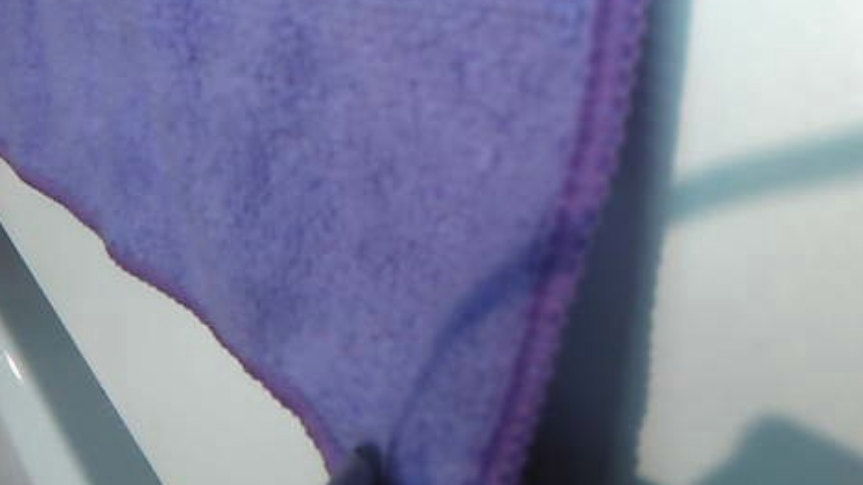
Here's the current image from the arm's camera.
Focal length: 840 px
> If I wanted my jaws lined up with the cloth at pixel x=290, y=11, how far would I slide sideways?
2.5 centimeters to the left.
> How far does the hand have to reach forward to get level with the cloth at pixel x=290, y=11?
4.6 centimeters.
